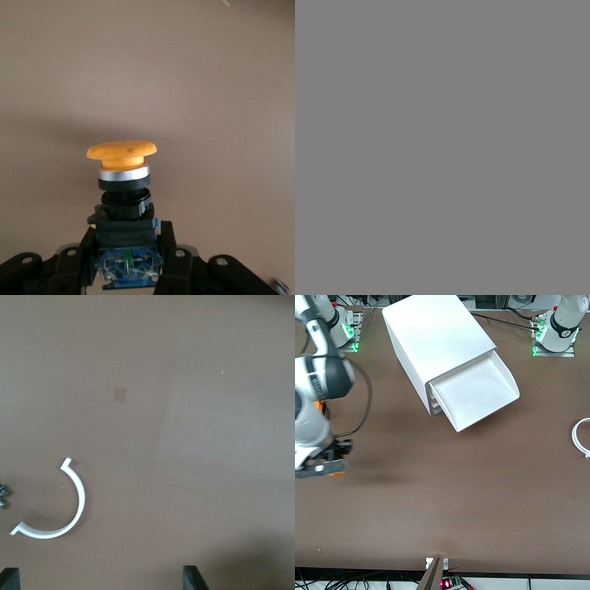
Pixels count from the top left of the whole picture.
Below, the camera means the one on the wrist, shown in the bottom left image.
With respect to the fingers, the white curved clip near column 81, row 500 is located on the left.
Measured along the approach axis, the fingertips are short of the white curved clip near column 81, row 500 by 399 mm.
